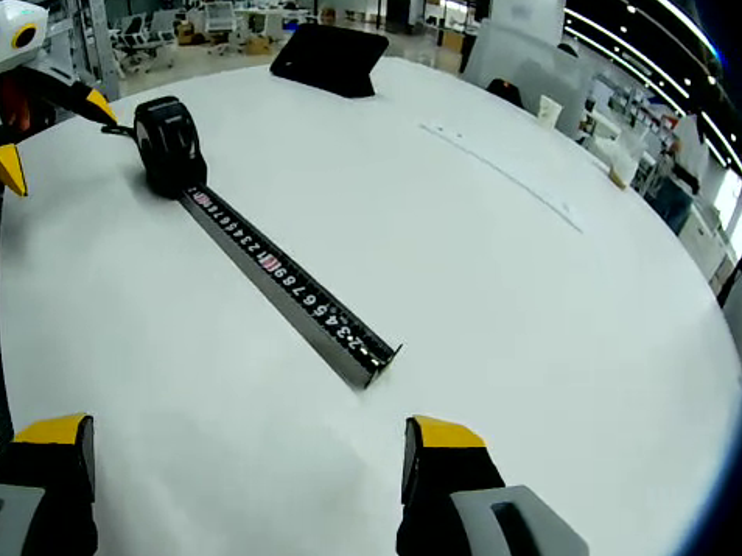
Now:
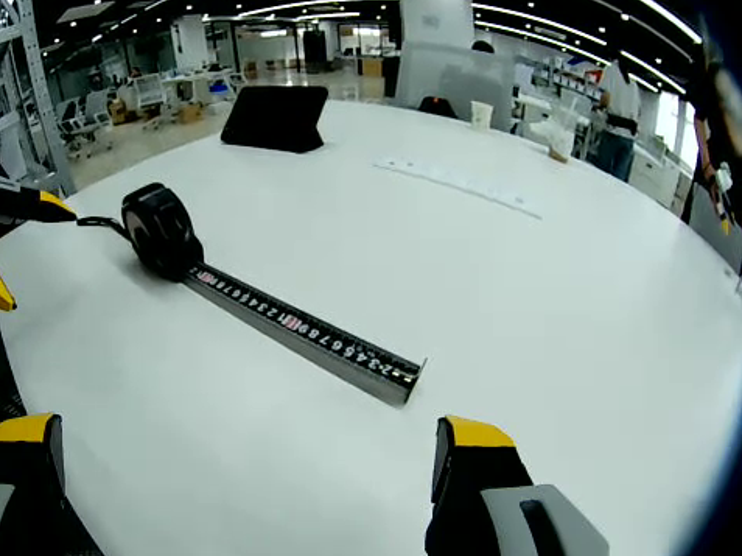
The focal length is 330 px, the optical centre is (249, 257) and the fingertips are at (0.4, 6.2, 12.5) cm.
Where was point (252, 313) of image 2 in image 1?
[234, 245]
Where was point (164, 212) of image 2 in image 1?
[169, 125]
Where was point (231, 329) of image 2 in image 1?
[209, 257]
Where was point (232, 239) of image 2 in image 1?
[244, 166]
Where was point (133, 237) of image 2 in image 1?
[140, 147]
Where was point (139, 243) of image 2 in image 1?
[144, 154]
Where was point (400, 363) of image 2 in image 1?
[373, 340]
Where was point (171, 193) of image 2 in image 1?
[183, 108]
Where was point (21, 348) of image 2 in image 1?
[15, 237]
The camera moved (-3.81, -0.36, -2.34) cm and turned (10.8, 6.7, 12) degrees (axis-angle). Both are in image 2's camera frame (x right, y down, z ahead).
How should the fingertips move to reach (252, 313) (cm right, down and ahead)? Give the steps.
In image 1: (234, 245)
Lens distortion: small
Corrected for the turn = (234, 245) rotated by (-10.8, -6.7, -12) degrees = (199, 315)
Shift in x = 199 − 252 = -53 px
Pixels from centre = 199 − 249 = -50 px
Depth = (focal length × move right − pixels from centre × move ahead) / shift = (330 × (-3.81) − (-50) × (-2.34)) / (-53) = (-1257.3 − 117) / (-53) = -1374.3 / (-53) = 25.9 cm
Right of the camera = (x − centre x) × depth / focal length = (252 − 249) × 25.9 / 330 = 0.2 cm
Down from the camera = (y − centre y) × depth / focal length = (313 − 257) × 25.9 / 330 = 4.4 cm
Offset = (right, down, depth) − fingertips = (0.2, 4.4, 25.9) − (0.4, 6.2, 12.5) = (-0.2, -1.8, 13.4) cm
Between the fingers? no
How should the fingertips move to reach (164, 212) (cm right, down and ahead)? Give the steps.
In image 1: (169, 125)
Lens distortion: too large to triangulate
Depth by eye ≈ 29.3 cm
Right of the camera ≈ -7.9 cm
Down from the camera ≈ -4.1 cm
Offset = (right, down, depth) − fingertips = (-7.9, -4.1, 29.3) − (0.4, 6.2, 12.5) = (-8.3, -10.3, 16.8) cm
Between the fingers? no
